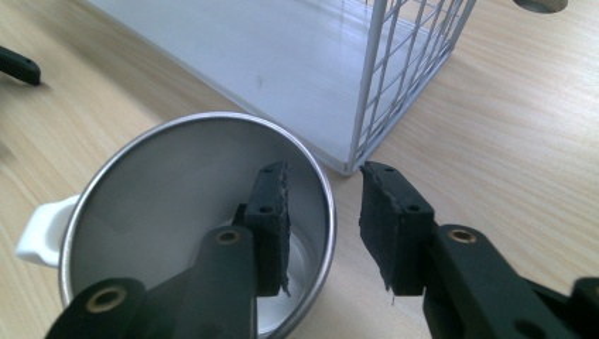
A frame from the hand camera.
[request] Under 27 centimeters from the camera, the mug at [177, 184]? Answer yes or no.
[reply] Yes
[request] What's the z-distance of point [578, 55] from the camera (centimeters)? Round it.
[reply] About 26 centimeters.
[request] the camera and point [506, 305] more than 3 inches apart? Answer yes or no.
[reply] No
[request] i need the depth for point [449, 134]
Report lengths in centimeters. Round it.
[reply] Maybe 23 centimeters.
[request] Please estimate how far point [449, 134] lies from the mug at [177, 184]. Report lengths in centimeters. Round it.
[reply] Roughly 19 centimeters.
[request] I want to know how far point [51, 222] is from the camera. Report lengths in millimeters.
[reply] 112 millimeters.
